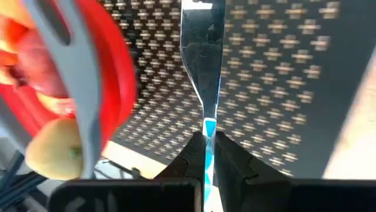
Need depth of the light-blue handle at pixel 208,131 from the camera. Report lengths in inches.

4.0 inches

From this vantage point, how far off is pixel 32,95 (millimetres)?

215 millimetres

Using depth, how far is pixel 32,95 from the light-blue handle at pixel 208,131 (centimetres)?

22.2 centimetres

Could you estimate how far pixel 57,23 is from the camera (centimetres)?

8.4 centimetres

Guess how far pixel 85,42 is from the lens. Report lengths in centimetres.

8.0 centimetres

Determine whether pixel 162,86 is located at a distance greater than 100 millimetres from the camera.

yes

